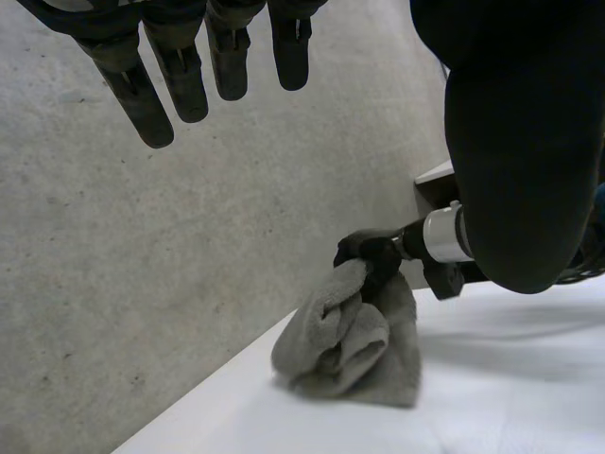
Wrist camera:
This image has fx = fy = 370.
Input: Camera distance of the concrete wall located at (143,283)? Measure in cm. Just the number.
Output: 67.1
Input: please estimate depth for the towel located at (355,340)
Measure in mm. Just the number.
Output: 458
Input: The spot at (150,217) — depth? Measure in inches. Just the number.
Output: 27.9
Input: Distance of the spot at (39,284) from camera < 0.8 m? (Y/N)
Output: Y
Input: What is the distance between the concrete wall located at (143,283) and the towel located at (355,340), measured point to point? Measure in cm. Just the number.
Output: 41.6
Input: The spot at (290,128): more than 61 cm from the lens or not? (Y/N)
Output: Y
